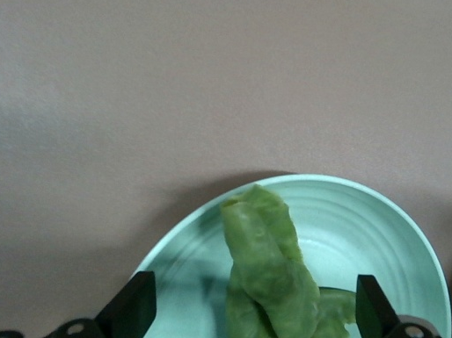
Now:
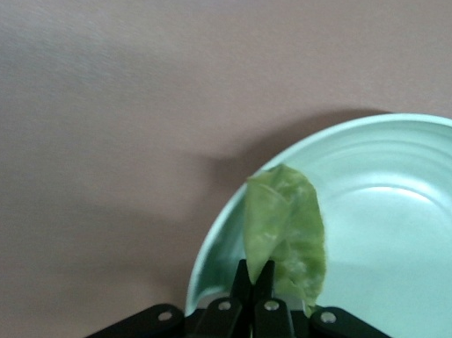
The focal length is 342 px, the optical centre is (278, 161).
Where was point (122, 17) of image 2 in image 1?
[34, 108]
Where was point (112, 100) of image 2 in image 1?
[25, 184]
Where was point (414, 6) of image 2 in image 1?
[298, 84]
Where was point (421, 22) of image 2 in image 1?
[305, 96]
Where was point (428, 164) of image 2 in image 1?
[324, 214]
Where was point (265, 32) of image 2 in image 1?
[171, 113]
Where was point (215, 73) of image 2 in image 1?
[127, 151]
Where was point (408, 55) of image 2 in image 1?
[298, 123]
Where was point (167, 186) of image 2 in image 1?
[85, 261]
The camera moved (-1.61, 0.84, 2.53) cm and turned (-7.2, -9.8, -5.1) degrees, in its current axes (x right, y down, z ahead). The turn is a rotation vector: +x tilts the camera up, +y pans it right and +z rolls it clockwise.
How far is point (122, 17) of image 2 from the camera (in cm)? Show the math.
Same point in image 1: (34, 108)
Lens distortion: small
Corrected for the turn = (34, 108) rotated by (7.2, 9.8, 5.1) degrees = (115, 53)
Shift in y = 53 − 17 = 36 px
Pixels from centre = 53 − 161 = -108 px
Depth = (focal length × move down − pixels from centre × move ahead) / shift = (342 × 0.84 − (-108) × 2.53) / 36 = (287.28 − (-273.24)) / 36 = 560.52 / 36 = 15.6 cm
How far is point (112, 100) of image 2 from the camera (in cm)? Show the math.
Same point in image 1: (25, 184)
Lens distortion: small
Corrected for the turn = (25, 184) rotated by (7.2, 9.8, 5.1) degrees = (106, 123)
Shift in y = 123 − 100 = 23 px
Pixels from centre = 123 − 161 = -38 px
Depth = (focal length × move down − pixels from centre × move ahead) / shift = (342 × 0.84 − (-38) × 2.53) / 23 = (287.28 − (-96.14)) / 23 = 383.42 / 23 = 16.7 cm
